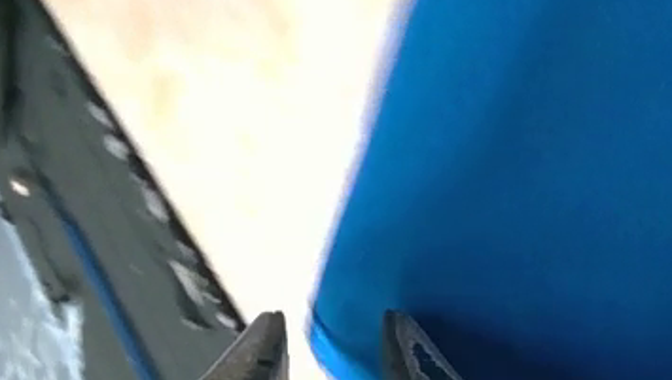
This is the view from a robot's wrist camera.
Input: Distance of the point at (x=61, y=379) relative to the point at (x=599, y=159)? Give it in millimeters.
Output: 315 mm.
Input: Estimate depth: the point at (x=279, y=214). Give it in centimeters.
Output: 20.5 cm.
